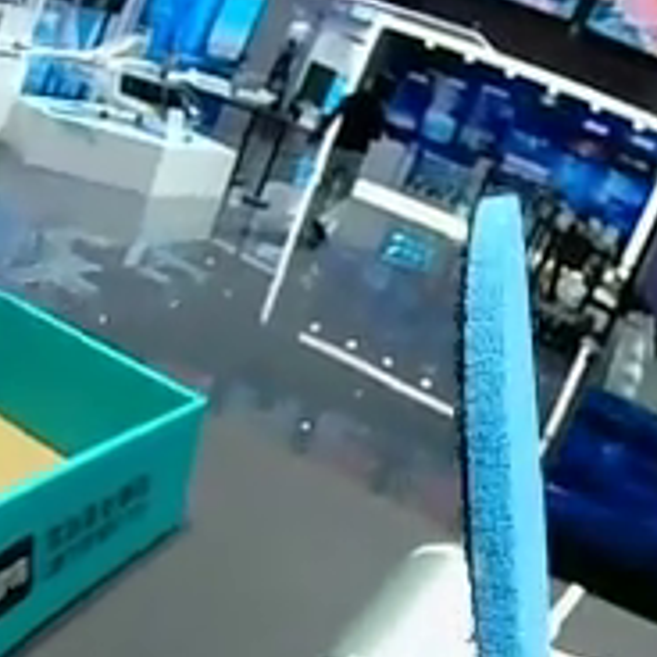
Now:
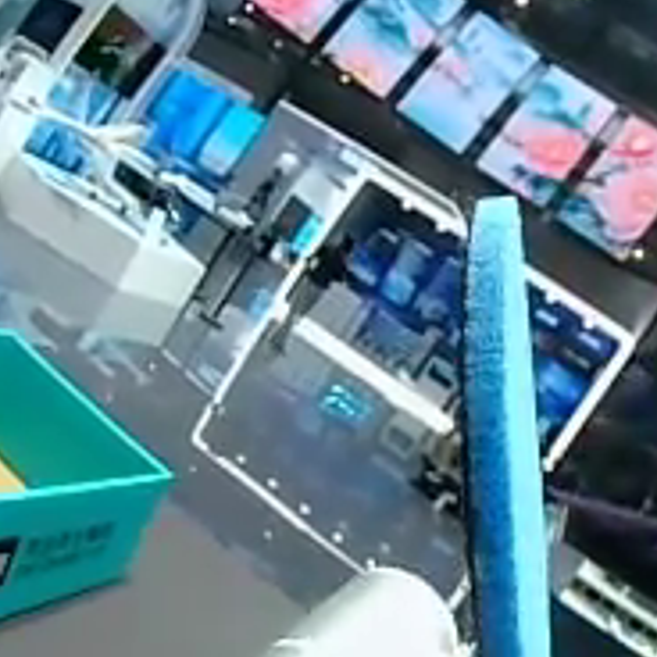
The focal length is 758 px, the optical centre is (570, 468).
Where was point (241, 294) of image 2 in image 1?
[280, 168]
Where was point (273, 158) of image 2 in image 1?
[283, 30]
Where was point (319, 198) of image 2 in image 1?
[339, 57]
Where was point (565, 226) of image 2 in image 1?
[597, 34]
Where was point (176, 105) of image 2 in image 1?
[170, 5]
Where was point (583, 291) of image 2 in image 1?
[628, 94]
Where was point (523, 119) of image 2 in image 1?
out of view
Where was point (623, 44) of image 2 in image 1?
out of view
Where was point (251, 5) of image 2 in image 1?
out of view
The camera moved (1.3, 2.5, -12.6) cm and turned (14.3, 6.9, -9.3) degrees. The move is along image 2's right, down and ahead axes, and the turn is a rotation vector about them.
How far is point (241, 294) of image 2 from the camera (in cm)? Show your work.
Match in image 1: (280, 168)
Lens distortion: too large to triangulate
Depth by eye ~ 606.8 cm
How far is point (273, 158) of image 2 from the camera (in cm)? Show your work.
Match in image 1: (283, 30)
Lens distortion: too large to triangulate
Depth by eye ~ 615.0 cm
